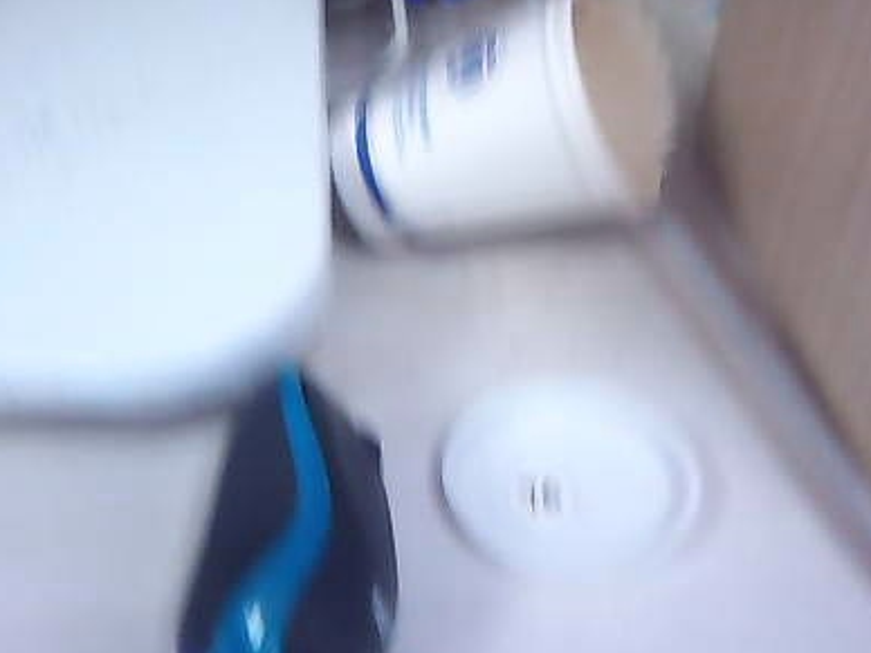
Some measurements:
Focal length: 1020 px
1. how long the paper cup at (533,124) in real life
around 11.0 centimetres
2. Does the paper cup at (533,124) surpass 5 centimetres in width? (yes/no)
yes
3. What's the actual width across the white lid at (569,481)?
About 7.0 centimetres, judging by the image.
4. Tell me the distance from the viewpoint to the white lid at (569,481).
Somewhere near 28.9 centimetres.
